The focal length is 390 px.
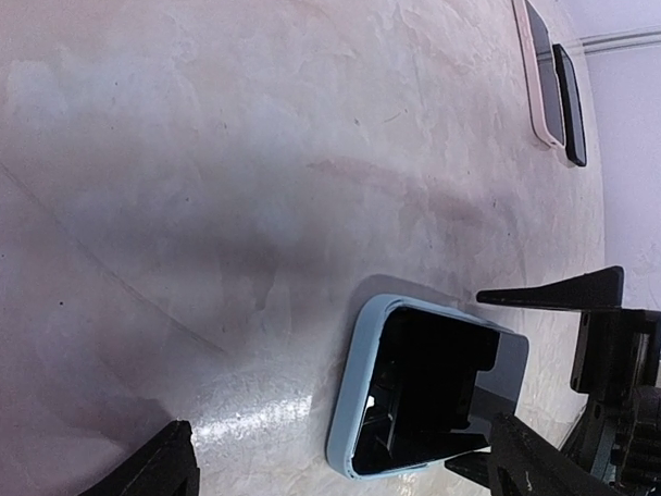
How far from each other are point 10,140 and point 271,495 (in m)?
0.13

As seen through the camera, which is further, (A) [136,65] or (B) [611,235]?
(B) [611,235]

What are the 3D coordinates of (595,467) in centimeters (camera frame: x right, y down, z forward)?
(13.0, 10.8, 13.6)

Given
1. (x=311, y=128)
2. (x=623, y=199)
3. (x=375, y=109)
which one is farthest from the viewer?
(x=623, y=199)

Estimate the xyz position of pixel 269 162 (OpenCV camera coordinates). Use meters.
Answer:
(-0.019, -0.027, 0.117)

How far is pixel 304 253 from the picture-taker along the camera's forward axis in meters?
0.13

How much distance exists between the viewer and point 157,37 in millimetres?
90

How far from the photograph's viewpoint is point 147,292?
92mm

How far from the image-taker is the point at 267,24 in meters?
0.12

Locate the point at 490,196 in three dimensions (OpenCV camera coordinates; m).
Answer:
(0.099, -0.032, 0.223)

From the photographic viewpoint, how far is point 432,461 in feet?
0.51

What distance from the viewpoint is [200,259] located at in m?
0.10

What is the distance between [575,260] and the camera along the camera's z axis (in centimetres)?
39.7

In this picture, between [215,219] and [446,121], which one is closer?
[215,219]

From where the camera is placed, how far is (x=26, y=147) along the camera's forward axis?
0.07 meters

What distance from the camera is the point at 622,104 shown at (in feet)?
1.98

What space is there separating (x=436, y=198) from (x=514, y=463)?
13.0 centimetres

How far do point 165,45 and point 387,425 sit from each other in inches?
6.10

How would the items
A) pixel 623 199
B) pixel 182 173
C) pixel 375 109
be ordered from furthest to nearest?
pixel 623 199, pixel 375 109, pixel 182 173

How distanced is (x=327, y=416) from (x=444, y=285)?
0.292 ft

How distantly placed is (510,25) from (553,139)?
11.1 cm

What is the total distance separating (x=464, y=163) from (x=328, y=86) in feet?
0.33
